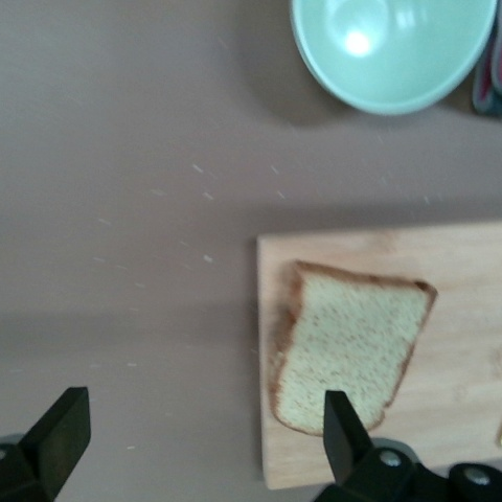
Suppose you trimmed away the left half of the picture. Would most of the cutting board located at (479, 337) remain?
yes
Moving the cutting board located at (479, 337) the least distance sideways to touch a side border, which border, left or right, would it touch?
right
